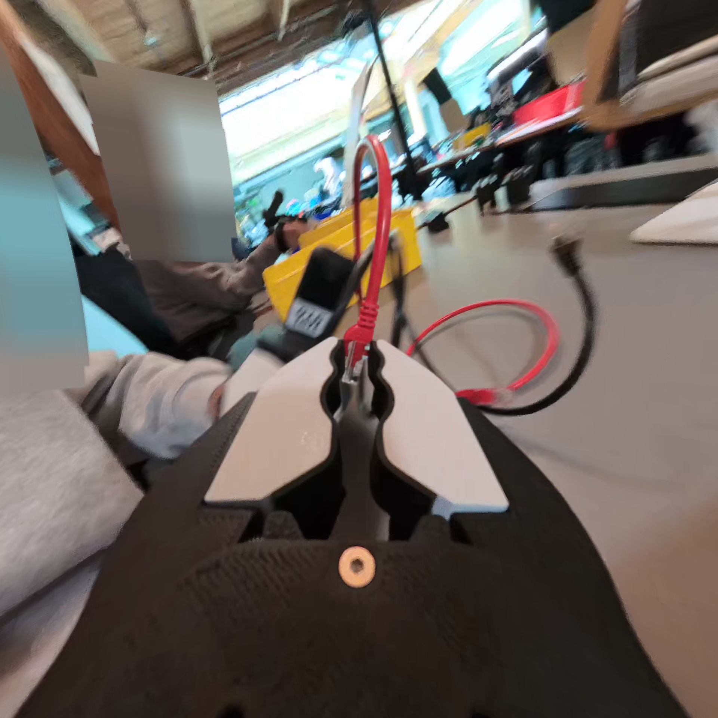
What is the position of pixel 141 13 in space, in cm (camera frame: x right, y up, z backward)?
(-258.1, 410.6, -358.1)

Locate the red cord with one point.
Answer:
[382,233]

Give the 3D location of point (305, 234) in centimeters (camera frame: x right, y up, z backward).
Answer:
(-15.8, 36.9, -89.4)

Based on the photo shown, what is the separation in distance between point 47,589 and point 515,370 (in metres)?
0.398

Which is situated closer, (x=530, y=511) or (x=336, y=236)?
(x=530, y=511)

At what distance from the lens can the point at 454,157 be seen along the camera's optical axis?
7.943 feet

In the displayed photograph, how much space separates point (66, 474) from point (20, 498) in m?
0.035

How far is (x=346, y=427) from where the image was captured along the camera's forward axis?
290mm

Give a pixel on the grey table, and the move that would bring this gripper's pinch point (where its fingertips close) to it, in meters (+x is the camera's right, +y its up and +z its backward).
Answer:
(582, 505), offset (0.119, -0.085, -0.014)

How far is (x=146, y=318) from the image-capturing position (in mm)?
1157

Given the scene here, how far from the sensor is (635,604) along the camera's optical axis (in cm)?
12.4

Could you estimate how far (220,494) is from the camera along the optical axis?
6.5cm

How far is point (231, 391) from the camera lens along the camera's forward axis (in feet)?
0.596

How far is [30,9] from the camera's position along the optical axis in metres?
2.950

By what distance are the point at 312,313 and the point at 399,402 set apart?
18.9 centimetres

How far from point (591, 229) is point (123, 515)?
0.637 m

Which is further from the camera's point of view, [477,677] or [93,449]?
[93,449]

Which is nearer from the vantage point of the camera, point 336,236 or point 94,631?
point 94,631

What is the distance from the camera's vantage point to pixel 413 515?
71mm
